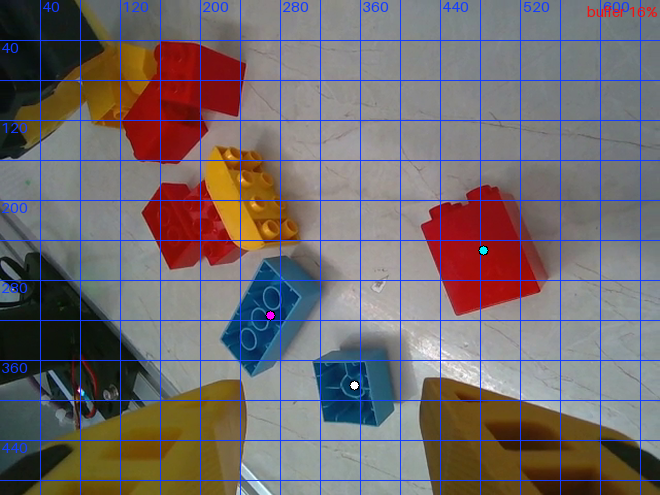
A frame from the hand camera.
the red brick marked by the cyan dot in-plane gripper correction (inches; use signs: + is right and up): (+2.2, +0.3)
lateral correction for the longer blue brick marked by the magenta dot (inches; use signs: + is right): -1.3
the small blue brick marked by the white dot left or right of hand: right
